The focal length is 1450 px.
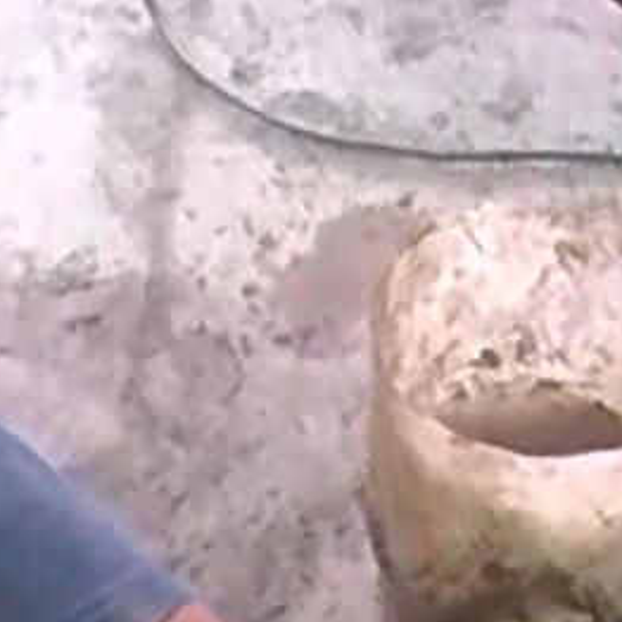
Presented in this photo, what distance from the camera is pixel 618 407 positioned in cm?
71.6

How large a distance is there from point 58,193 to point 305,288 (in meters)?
0.17

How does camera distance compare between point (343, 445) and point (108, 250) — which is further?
point (108, 250)

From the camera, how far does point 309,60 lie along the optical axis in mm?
1027

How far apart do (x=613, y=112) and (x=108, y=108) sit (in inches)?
13.52

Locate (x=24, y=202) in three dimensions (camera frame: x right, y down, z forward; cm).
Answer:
(-17.4, -6.6, 91.1)

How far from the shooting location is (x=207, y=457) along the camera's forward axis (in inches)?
30.61

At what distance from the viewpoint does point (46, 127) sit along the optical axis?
3.156 feet

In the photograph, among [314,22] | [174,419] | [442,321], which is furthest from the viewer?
[314,22]

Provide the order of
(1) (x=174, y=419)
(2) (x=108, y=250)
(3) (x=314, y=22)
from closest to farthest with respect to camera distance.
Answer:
(1) (x=174, y=419) < (2) (x=108, y=250) < (3) (x=314, y=22)

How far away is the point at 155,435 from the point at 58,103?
0.949ft

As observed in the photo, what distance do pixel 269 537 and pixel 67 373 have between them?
0.16 meters

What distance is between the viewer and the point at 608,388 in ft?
2.34

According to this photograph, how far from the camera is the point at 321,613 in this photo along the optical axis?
70.0 centimetres

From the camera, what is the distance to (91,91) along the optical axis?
994 millimetres

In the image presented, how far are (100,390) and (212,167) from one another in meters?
0.18

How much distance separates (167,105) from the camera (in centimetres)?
99.3

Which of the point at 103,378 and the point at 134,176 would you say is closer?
the point at 103,378

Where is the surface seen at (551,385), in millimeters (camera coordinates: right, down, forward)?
(123, 38, 736)

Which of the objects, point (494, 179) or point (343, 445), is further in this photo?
point (494, 179)

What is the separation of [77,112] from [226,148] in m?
0.11

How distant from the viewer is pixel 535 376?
29.03 inches

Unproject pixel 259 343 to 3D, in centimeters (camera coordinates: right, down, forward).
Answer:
(-2.8, 1.8, 82.2)
